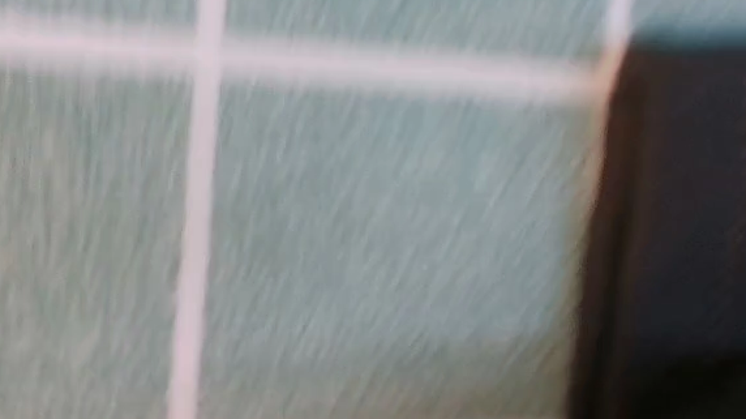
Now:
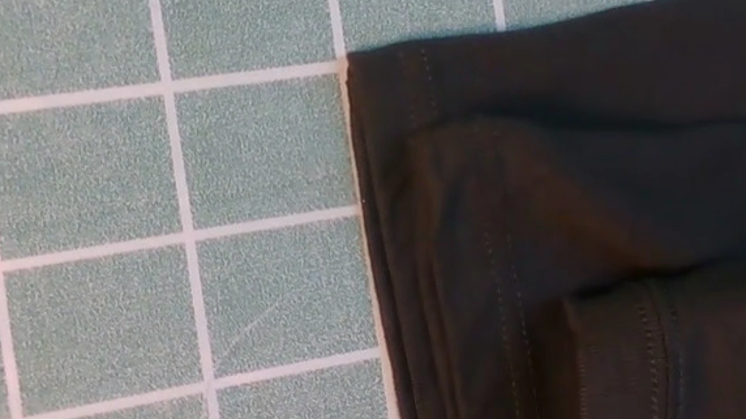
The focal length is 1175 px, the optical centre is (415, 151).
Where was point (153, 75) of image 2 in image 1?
[178, 24]
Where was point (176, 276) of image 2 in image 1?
out of view
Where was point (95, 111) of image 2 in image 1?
[11, 90]
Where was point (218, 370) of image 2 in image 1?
out of view
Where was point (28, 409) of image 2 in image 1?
out of view
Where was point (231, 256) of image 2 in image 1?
out of view
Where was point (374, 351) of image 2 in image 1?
out of view
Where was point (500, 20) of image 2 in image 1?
out of view
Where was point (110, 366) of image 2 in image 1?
out of view
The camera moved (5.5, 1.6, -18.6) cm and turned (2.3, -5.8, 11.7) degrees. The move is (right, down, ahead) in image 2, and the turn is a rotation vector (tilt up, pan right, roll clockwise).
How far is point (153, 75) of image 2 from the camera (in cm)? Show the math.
Same point in image 1: (178, 24)
Lens distortion: small
Corrected for the turn = (178, 24) rotated by (-2.3, 5.8, -11.7) degrees = (284, 111)
Disparity in x = 284 − 153 = 131 px
Pixels from centre = 284 − 415 = -131 px
Depth = (focal length × move right − pixels from centre × move ahead) / disparity = (1175 × 5.5 − (-131) × (-18.6)) / 131 = (6462.5 − 2436.6) / 131 = 4025.9 / 131 = 30.7 cm
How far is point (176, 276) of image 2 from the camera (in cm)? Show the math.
Same point in image 1: out of view, so can't triangulate
Depth ≈ 30.7 cm
